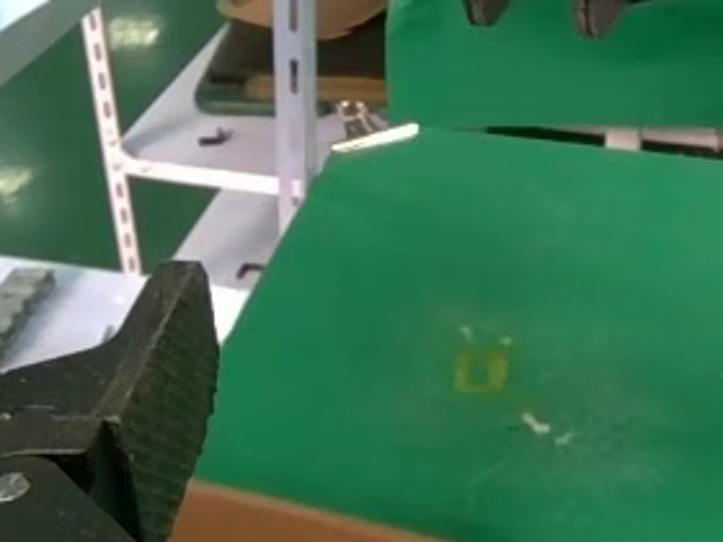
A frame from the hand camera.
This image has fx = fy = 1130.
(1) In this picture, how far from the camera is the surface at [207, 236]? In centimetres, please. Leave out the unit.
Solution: 204
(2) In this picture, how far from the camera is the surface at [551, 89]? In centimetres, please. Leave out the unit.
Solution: 140
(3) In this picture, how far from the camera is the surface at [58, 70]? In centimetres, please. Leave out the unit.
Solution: 273
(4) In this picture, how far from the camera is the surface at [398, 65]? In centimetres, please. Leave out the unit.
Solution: 143
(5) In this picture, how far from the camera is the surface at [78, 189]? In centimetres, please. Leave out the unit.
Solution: 232
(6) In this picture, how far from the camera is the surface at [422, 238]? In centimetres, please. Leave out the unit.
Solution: 80
